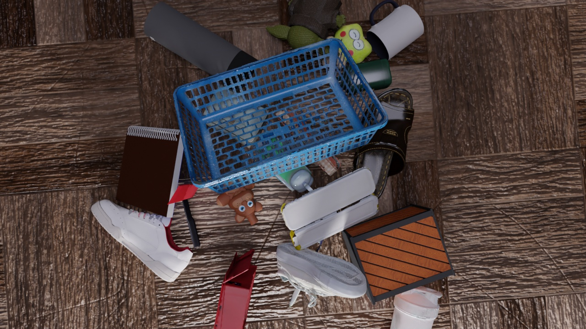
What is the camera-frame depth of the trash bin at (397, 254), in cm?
89.1
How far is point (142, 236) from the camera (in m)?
0.87
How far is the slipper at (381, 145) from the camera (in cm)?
92.6
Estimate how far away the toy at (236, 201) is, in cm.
92.6
